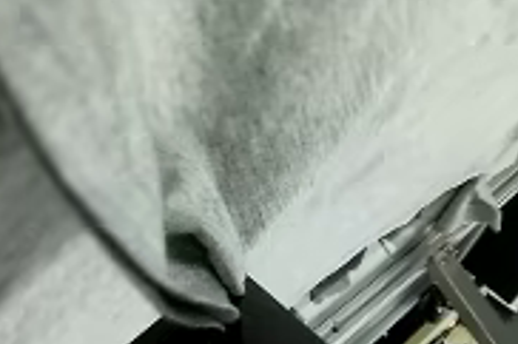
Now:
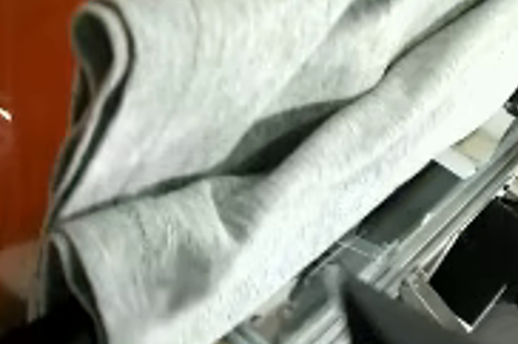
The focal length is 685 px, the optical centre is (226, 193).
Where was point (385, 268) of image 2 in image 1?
[413, 243]
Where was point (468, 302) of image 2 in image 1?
[504, 280]
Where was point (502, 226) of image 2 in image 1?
out of view
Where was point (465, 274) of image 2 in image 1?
[503, 251]
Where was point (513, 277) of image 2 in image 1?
out of view
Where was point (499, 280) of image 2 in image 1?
out of view
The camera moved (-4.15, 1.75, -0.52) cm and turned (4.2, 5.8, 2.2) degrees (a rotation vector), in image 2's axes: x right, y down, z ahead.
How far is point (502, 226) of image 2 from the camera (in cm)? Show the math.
Match in image 1: out of view, so can't triangulate
Depth: about 77.2 cm
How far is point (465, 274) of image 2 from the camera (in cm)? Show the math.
Match in image 1: (503, 251)
Lens distortion: small
With the camera's turn undone = (503, 251) rotated by (-4.2, -5.8, -2.2) degrees = (430, 290)
Shift in x = 430 - 465 = -35 px
Pixels from centre = 430 - 226 = 204 px
Depth = (focal length * move right - pixels from centre * move ahead) / shift = (685 * (-4.15) - 204 * (-0.52)) / (-35) = (-2842.75 - (-106.08)) / (-35) = -2736.67 / (-35) = 78.2 cm
